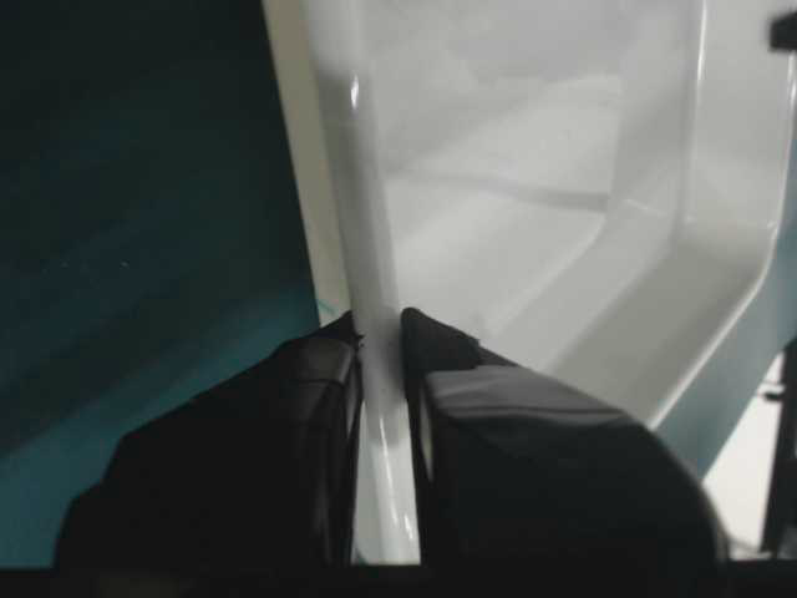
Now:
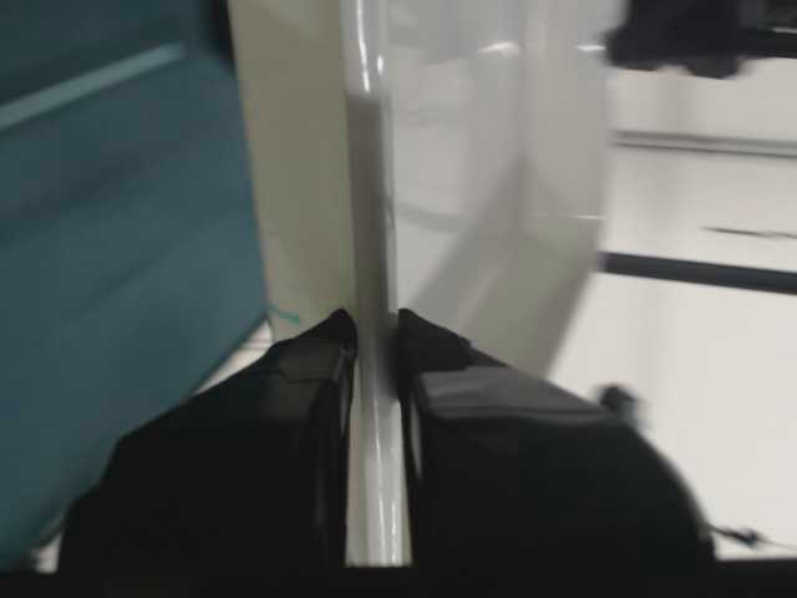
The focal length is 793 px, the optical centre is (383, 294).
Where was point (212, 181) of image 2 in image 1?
out of view
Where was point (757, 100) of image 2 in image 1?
out of view
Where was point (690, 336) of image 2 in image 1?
out of view
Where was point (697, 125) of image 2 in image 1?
out of view
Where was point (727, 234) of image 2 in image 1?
out of view
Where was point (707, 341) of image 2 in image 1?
out of view
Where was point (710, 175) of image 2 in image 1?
out of view
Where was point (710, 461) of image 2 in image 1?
out of view
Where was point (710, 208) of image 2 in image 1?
out of view
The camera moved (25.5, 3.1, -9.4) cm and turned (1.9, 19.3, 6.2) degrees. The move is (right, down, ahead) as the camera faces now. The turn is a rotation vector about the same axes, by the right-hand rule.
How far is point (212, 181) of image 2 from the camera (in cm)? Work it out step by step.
Same point in image 1: out of view, so can't triangulate
Depth ≈ 72.9 cm
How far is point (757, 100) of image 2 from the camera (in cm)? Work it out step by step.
Same point in image 1: out of view, so can't triangulate
Depth ≈ 134.4 cm
